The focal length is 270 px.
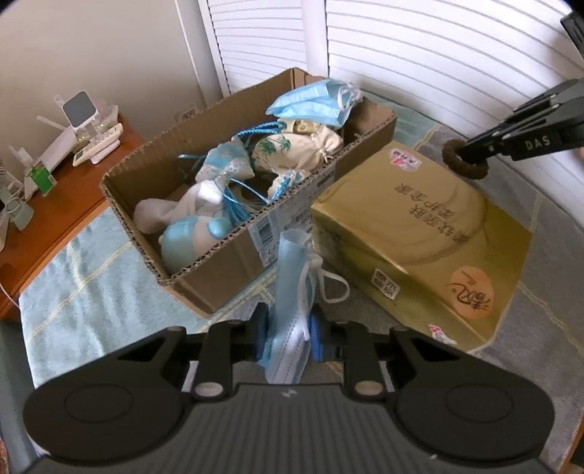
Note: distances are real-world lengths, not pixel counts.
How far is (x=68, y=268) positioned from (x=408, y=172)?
0.34m

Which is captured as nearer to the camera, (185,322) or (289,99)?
(185,322)

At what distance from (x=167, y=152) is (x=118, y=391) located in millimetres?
218

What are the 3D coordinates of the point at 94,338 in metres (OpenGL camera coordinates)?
(-0.174, -0.083, -0.186)

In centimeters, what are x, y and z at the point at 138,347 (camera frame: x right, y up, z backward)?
(-4.9, -3.3, -7.4)

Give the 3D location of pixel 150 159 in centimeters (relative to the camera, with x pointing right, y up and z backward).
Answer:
(-12.3, 7.6, -21.0)

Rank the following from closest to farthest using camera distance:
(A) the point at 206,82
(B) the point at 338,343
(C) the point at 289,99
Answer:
1. (B) the point at 338,343
2. (C) the point at 289,99
3. (A) the point at 206,82

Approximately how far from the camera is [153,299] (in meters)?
0.20

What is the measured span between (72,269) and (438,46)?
19.86 inches

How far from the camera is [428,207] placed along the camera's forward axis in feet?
0.49

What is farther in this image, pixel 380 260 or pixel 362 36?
pixel 362 36

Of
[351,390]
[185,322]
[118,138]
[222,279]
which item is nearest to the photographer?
[351,390]

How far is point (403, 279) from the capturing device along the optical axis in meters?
0.14

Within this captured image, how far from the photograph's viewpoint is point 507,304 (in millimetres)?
112

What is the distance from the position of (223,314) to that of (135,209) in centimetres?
12.1

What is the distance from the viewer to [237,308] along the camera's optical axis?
193 mm

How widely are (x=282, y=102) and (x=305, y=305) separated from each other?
0.18 metres

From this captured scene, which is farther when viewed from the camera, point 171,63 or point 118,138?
point 171,63

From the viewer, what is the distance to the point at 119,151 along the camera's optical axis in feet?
1.47

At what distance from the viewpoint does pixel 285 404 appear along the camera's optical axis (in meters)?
0.06

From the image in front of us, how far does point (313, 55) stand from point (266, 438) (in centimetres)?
49.8

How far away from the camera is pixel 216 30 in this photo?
0.57 meters

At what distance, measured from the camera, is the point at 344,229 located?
0.15m
